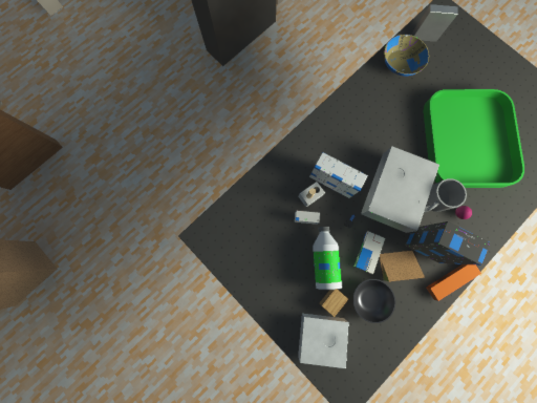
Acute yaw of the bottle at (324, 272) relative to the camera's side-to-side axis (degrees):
87
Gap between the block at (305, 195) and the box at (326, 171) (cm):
1.4
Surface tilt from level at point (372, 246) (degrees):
0
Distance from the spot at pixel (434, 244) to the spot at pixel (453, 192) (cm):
23.7
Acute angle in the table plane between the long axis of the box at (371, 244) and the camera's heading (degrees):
23
